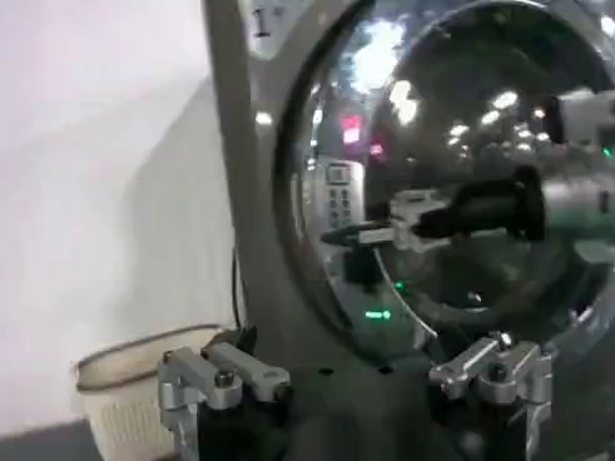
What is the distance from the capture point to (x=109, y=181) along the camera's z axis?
110.8 cm

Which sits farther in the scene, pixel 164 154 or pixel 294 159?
pixel 164 154

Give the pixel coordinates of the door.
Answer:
[456, 102]

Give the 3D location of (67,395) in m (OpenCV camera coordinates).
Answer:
(-0.640, 0.440, 1.131)

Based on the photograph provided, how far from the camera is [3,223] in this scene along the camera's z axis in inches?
42.63

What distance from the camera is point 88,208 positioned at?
1.104 m

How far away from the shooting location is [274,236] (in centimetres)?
51.2

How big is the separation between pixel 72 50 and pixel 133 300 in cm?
65.6

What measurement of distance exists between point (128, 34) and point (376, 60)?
0.868 meters

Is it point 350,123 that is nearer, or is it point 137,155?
point 350,123

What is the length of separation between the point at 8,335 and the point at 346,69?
111.8cm

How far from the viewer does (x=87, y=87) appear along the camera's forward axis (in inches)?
42.91

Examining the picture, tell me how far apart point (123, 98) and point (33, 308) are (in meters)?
0.592

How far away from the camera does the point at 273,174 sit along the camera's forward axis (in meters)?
0.504

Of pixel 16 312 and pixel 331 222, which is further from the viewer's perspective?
pixel 16 312

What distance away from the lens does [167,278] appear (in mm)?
1138

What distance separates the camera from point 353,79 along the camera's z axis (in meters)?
0.490

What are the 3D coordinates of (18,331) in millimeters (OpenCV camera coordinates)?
(-745, 261, 1103)
